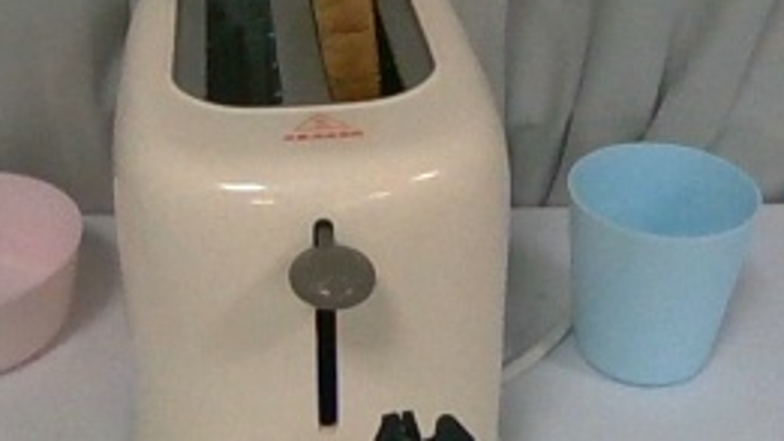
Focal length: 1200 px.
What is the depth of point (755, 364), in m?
0.515
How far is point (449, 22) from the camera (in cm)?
44.1
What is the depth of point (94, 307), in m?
0.559
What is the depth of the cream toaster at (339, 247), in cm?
37.4
